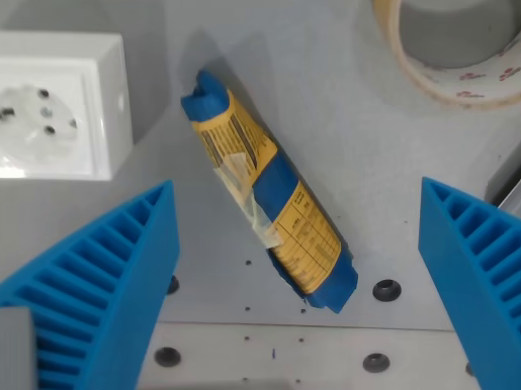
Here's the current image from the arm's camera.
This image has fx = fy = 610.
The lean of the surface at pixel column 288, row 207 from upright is 40 deg.
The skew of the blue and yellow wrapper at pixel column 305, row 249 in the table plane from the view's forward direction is 37 deg.
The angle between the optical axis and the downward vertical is 28 deg.
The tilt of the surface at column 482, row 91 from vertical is 2 deg.
